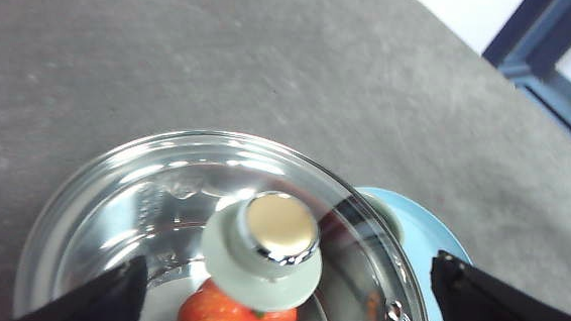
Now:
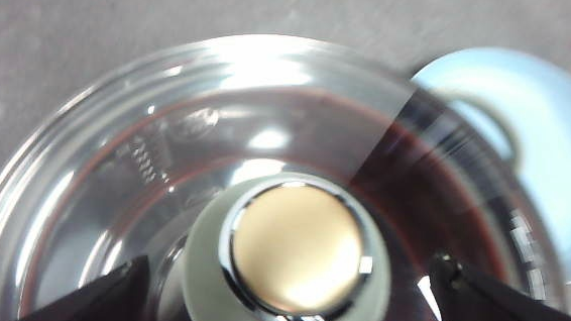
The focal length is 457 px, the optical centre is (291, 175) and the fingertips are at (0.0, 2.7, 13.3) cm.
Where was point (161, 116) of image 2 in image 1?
[174, 171]
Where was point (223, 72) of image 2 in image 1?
[222, 152]
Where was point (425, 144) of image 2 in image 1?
[352, 236]
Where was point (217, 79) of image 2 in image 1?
[217, 155]
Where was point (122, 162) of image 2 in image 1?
[134, 198]
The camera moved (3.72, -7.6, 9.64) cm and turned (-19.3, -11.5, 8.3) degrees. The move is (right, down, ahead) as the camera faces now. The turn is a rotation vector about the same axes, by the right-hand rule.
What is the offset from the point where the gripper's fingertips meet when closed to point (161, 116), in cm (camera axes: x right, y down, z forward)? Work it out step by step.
In image 1: (174, 171)
Lens distortion: small
Corrected for the turn = (174, 171) rotated by (19.3, 11.5, -8.3) degrees = (254, 24)
Shift in x = 254 - 161 = 93 px
Pixels from centre = 254 - 291 = -37 px
Depth = (focal length * move right - pixels from centre * move ahead) / shift = (457 * 3.72 - (-37) * 9.64) / 93 = (1700.04 - (-356.68)) / 93 = 2056.72 / 93 = 22.1 cm
Right of the camera = (x - centre x) * depth / focal length = (161 - 291) * 22.1 / 457 = -6.3 cm
Down from the camera = (y - centre y) * depth / focal length = (116 - 175) * 22.1 / 457 = -2.9 cm
From the fingertips = (right, down, depth) - fingertips = (-6.3, -2.9, 22.1) - (0.0, 2.7, 13.3) = (-6.3, -5.6, 8.8) cm
Would the fingertips close on that exact spot? no
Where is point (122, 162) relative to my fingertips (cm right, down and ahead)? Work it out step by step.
In image 1: (134, 198)
Lens distortion: small
Corrected for the turn = (134, 198) rotated by (19.3, 11.5, -8.3) degrees = (222, 59)
Shift in y = 59 - 162 = -103 px
Pixels from centre = 59 - 175 = -116 px
Depth = (focal length * move down - pixels from centre * move ahead) / shift = (457 * (-7.6) - (-116) * 9.64) / (-103) = (-3473.2 - (-1118.24)) / (-103) = -2354.96 / (-103) = 22.9 cm
Right of the camera = (x - centre x) * depth / focal length = (122 - 291) * 22.9 / 457 = -8.5 cm
Down from the camera = (y - centre y) * depth / focal length = (162 - 175) * 22.9 / 457 = -0.7 cm
From the fingertips = (right, down, depth) - fingertips = (-8.5, -0.7, 22.9) - (0.0, 2.7, 13.3) = (-8.5, -3.4, 9.6) cm
Would the fingertips close on that exact spot? no
